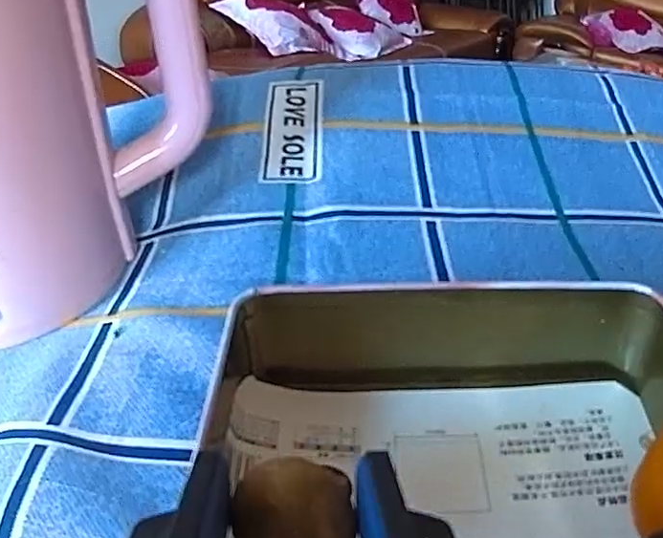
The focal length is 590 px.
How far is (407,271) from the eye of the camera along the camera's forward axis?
0.28 meters

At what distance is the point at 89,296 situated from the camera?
27.0 cm

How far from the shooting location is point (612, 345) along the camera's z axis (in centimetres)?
20.3

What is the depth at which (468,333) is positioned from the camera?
20.4 centimetres

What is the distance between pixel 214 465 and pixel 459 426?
113 millimetres

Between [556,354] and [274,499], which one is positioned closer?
[274,499]

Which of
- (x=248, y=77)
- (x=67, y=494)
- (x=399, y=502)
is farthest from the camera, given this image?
(x=248, y=77)

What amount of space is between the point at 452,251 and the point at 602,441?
0.13 m

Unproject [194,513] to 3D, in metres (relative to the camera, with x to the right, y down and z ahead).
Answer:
(-0.023, 0.041, 0.090)

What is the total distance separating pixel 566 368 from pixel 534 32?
3411 mm

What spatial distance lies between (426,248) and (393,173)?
6.6 cm

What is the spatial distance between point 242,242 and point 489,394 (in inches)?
6.16

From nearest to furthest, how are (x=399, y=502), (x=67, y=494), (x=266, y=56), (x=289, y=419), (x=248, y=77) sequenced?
(x=399, y=502) → (x=67, y=494) → (x=289, y=419) → (x=248, y=77) → (x=266, y=56)

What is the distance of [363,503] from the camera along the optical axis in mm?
103

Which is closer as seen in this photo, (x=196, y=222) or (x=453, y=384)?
(x=453, y=384)

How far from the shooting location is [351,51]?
2382 millimetres

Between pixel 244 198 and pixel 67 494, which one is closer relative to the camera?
pixel 67 494

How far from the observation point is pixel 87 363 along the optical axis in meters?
0.23

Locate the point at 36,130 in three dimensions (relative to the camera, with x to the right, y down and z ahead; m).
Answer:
(-0.127, -0.063, 0.228)

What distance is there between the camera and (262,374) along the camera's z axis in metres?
0.21

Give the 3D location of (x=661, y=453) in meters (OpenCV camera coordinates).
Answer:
(0.065, 0.034, 0.097)

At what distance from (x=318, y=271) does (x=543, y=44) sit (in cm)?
330.0

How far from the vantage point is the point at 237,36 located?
221.7 centimetres
